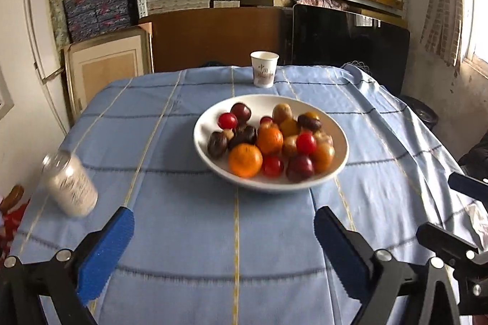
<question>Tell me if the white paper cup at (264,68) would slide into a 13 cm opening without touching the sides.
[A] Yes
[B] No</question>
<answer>[A] Yes</answer>
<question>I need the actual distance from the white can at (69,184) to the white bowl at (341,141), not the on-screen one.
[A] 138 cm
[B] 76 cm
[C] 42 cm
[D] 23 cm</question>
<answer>[C] 42 cm</answer>
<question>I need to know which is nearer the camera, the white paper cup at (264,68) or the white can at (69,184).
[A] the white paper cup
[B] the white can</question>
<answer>[B] the white can</answer>
